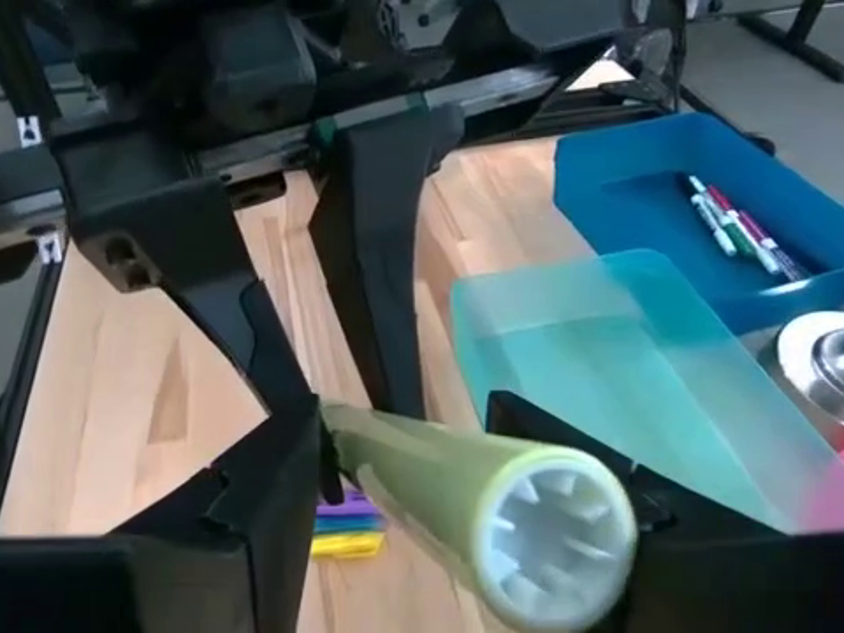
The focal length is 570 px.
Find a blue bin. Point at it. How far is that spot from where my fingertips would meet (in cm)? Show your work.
Where the fingertips would meet: at (409, 414), depth ~ 10.9 cm
Blue bin: at (619, 164), depth ~ 63.0 cm
Ahead = object depth - fingertip depth = 63.0 - 10.9 = 52.1 cm
Right of the fingertips ~ 28.4 cm
Down from the fingertips ~ -18.8 cm
Total distance = sqrt(ahead**2 + right**2 + down**2) = sqrt(52.1**2 + 28.4**2 + (-18.8)**2) = 62.2 cm
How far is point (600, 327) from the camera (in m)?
0.500
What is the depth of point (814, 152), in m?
1.994
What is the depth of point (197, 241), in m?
0.115
